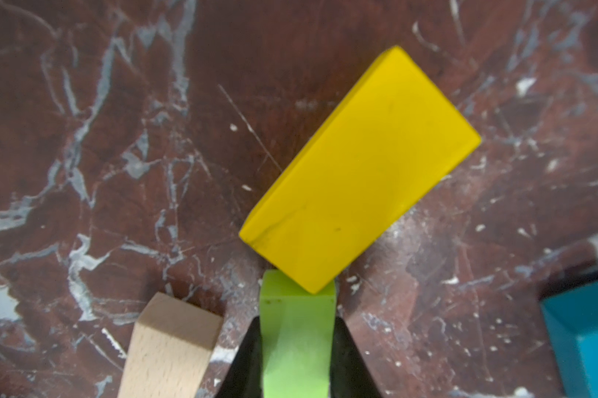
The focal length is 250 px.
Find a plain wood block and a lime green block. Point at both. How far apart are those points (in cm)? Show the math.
Plain wood block: at (175, 334), depth ≈ 8.8 cm
Lime green block: at (297, 315), depth ≈ 7.9 cm
Gap across the image ≈ 4.5 cm
Depth gap = 8.8 − 7.9 = 0.9 cm
Distance = √(gap across the image² + depth gap²) = √(4.5² + 0.9²) = 4.6 cm
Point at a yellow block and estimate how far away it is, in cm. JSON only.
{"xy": [396, 137], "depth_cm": 5.9}
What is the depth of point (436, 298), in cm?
9.2
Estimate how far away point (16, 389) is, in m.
0.129
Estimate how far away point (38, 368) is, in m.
0.122
